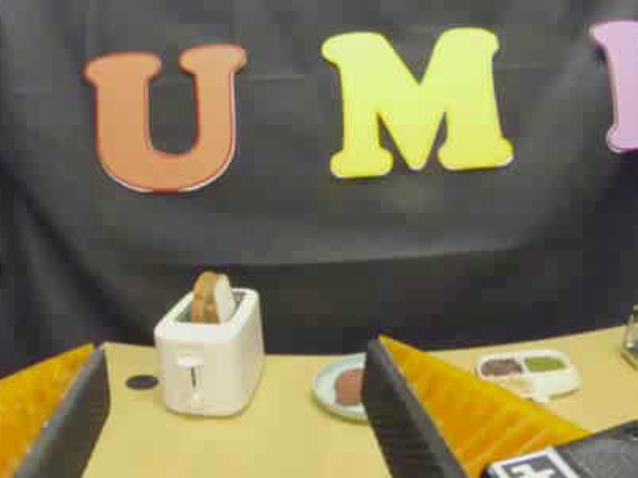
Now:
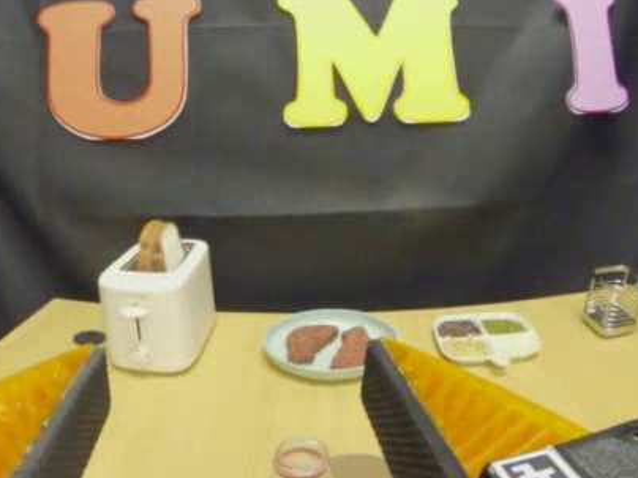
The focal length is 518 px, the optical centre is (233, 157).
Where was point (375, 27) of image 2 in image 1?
[417, 75]
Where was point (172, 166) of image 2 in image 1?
[223, 216]
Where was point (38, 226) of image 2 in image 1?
[90, 275]
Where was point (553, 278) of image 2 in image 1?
[593, 314]
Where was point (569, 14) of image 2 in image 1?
[607, 52]
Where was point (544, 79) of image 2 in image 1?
[584, 119]
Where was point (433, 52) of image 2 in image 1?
[475, 98]
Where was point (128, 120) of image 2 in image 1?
[178, 172]
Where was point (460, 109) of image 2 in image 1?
[503, 153]
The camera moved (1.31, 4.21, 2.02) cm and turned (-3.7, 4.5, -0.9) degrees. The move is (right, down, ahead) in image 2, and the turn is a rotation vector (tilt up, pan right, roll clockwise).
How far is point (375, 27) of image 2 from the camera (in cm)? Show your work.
Same point in image 1: (417, 75)
Lens distortion: too large to triangulate
Estimated depth ≈ 89.1 cm
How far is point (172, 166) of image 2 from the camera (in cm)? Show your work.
Same point in image 1: (223, 216)
Lens distortion: too large to triangulate
Estimated depth ≈ 91.3 cm
